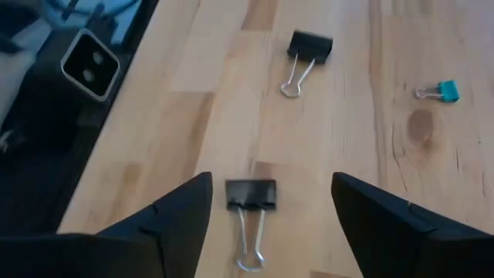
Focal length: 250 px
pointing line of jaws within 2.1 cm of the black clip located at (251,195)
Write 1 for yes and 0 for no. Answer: 0
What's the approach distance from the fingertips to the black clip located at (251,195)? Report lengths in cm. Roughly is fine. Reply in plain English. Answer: The black clip located at (251,195) lies ahead of the gripper tips, along the gripper axis, by 5 cm.
